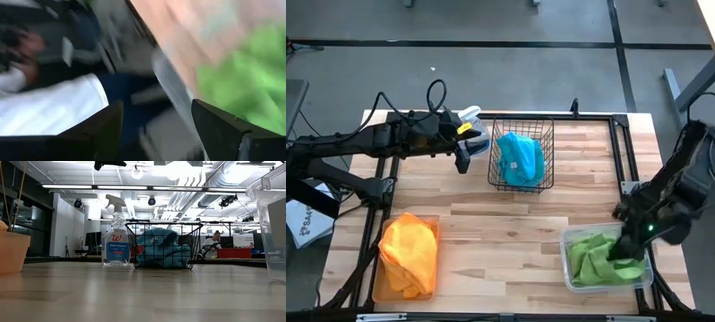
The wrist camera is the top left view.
how far away is the spot at [162, 129] from the camera in this shot approx. 131.6 cm
Compare the depth of the spot at [266, 46] and the spot at [180, 147]; which is closer to the camera? the spot at [266, 46]
Estimate how far from the lens the spot at [223, 116] is. approx. 7.7 cm
Under 20 cm from the camera, the spot at [252, 60]? Write 1 for yes and 0 for no. 0
Is the distance from the camera to the spot at [109, 117] greater than the distance to the spot at [132, 55]? Write 1 for yes and 0 for no. 0
How long would a straight line from the spot at [223, 116] to the spot at [162, 129] be? approx. 131.2 cm
